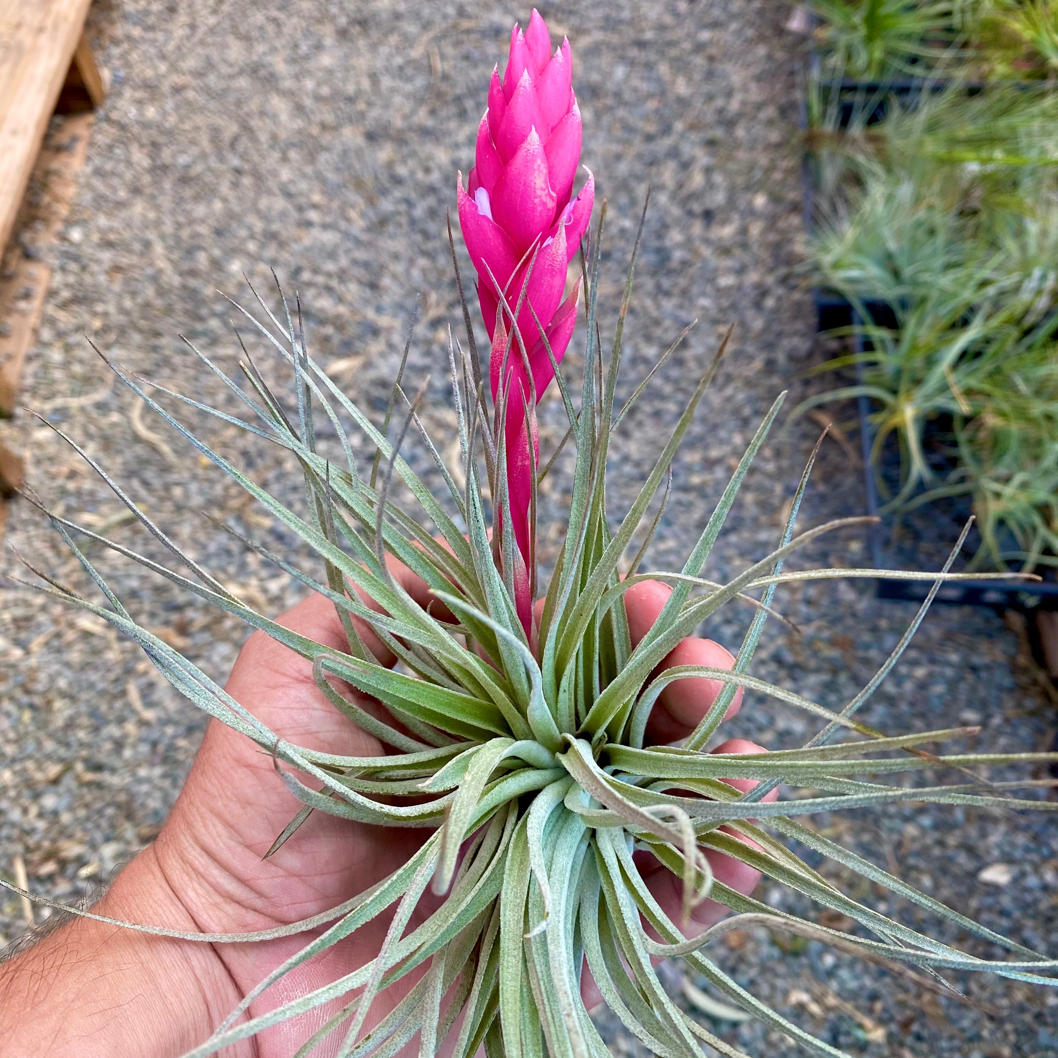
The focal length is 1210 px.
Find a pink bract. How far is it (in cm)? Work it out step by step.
Position in the image: (524, 241)
Opposite edges: (524, 622), (532, 13)
Size in pixels = sqrt((532 - 524)^2 + (622 - 13)^2) = 609 px
True size ≈ 13.5 cm
Distance = focal length * true size / size in pixels = 1210 * 13.5 / 609 = 26.8 cm
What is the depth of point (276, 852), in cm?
31.4
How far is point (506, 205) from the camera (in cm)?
26.6
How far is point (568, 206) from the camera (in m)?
0.27
